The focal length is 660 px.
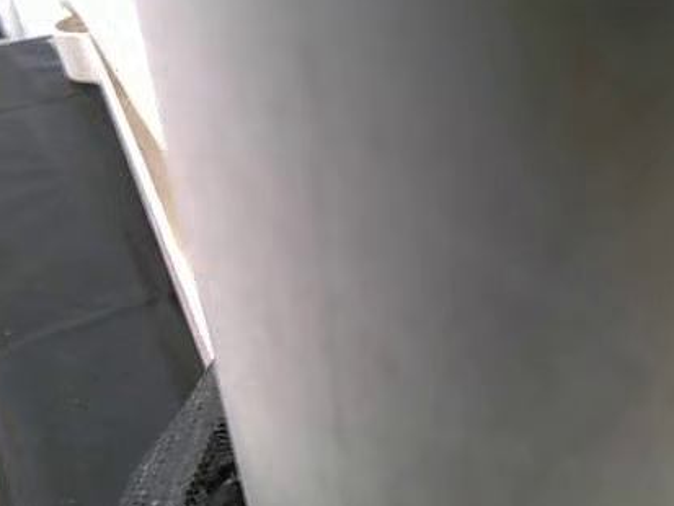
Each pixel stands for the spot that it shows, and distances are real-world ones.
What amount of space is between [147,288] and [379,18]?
35.4cm

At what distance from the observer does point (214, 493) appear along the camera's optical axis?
0.064 m

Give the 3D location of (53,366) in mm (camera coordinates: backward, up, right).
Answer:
(-329, -55, -136)

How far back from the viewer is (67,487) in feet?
0.915

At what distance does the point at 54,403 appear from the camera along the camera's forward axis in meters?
0.312

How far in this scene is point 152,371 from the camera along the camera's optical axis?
326 millimetres

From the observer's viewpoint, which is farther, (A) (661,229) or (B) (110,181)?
(B) (110,181)

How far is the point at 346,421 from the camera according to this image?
5.2 cm

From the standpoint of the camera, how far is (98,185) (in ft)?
1.497

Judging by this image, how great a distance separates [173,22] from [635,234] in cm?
3.3

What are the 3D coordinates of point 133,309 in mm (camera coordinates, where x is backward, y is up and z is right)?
(-361, -30, -108)

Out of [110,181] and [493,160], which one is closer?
[493,160]

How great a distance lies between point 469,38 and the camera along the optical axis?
3.7 centimetres

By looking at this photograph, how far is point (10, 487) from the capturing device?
0.927 ft

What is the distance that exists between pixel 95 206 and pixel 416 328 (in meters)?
0.423

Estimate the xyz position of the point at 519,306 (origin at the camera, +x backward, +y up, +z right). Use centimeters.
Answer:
(-4.4, -0.4, 1.2)

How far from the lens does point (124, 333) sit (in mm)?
347

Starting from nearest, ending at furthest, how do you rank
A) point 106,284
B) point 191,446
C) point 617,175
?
1. point 617,175
2. point 191,446
3. point 106,284

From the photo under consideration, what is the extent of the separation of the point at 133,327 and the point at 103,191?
13.5cm

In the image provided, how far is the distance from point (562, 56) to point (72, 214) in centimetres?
43.3

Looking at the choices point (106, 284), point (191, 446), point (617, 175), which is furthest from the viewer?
point (106, 284)

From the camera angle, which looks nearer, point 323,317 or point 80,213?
point 323,317
